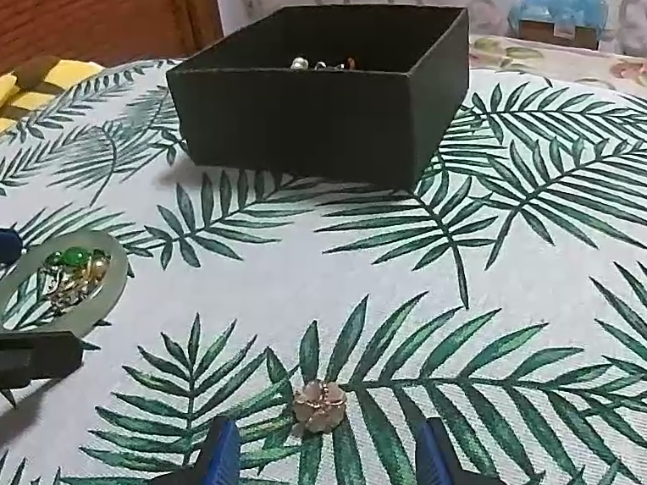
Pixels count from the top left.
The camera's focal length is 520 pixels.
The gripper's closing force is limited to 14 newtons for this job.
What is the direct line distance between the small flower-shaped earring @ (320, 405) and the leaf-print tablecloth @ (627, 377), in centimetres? 9.8 cm.
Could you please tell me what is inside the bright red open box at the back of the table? The open box is actually black, and a few small shiny items can be seen inside it.
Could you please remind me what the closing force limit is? 14 newtons.
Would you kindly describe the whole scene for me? A table is covered with a white cloth printed with green palm leaves, and an open black box holding a few small shiny items stands towards the back. A small pink flower-shaped piece lies near the front between two blue-tipped gripper fingers. On the left there is a pale green ring-shaped object with small jewellery-like pieces in its middle, and something yellow is visible behind it.
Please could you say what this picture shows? It shows a gripper's view of a small pink flower-shaped ornament on a leaf-patterned cloth, with an open black box behind it and other jewellery-like pieces to the left.
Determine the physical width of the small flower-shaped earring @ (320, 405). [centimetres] 1.5 cm.
